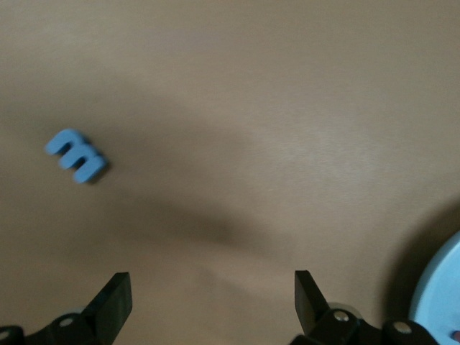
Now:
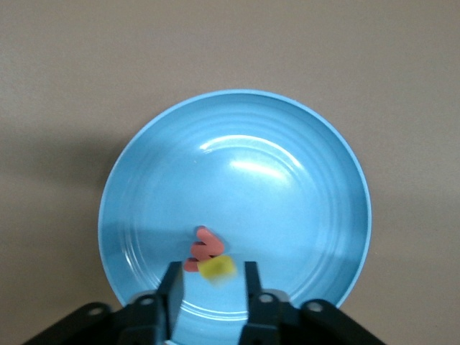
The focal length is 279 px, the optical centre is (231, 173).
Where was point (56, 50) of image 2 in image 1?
[416, 107]
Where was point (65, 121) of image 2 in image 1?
[398, 172]
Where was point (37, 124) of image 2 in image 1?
[373, 169]
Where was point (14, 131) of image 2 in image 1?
[351, 169]
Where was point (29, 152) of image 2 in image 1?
[356, 191]
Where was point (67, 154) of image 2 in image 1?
[387, 203]
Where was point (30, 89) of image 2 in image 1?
[380, 136]
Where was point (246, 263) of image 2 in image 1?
on the gripper
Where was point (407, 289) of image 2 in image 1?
out of view
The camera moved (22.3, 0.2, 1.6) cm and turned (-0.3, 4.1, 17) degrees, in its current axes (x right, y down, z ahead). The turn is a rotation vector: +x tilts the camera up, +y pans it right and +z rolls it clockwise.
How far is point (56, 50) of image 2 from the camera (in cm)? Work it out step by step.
Same point in image 1: (416, 107)
Lens distortion: small
Corrected for the turn = (416, 107) rotated by (0.3, -4.1, -17) degrees = (363, 62)
Shift in x = 363 − 56 = 307 px
Pixels from centre = 363 − 231 = 132 px
Depth = (focal length × move right − pixels from centre × move ahead) ÷ shift = (279 × 22.3 − 132 × 1.6) ÷ 307 = (6221.7 − 211.2) ÷ 307 = 6010.5 ÷ 307 = 19.6 cm
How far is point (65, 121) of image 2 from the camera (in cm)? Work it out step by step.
Same point in image 1: (398, 172)
Lens distortion: small
Corrected for the turn = (398, 172) rotated by (0.3, -4.1, -17) degrees = (365, 127)
Shift in x = 365 − 65 = 300 px
Pixels from centre = 365 − 231 = 134 px
Depth = (focal length × move right − pixels from centre × move ahead) ÷ shift = (279 × 22.3 − 134 × 1.6) ÷ 300 = (6221.7 − 214.4) ÷ 300 = 6007.3 ÷ 300 = 20.0 cm
